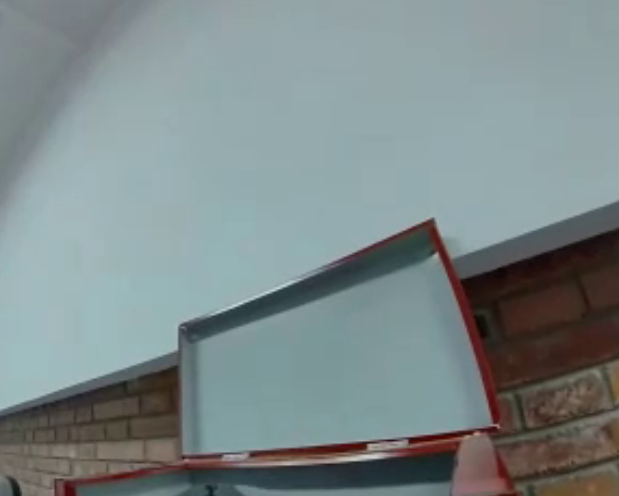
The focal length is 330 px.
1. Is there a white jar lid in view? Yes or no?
No.
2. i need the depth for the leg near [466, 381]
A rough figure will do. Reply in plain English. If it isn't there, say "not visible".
not visible
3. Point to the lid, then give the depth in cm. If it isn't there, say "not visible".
[335, 360], 35 cm
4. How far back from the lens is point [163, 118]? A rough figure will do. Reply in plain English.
The depth at point [163, 118] is 71 cm.
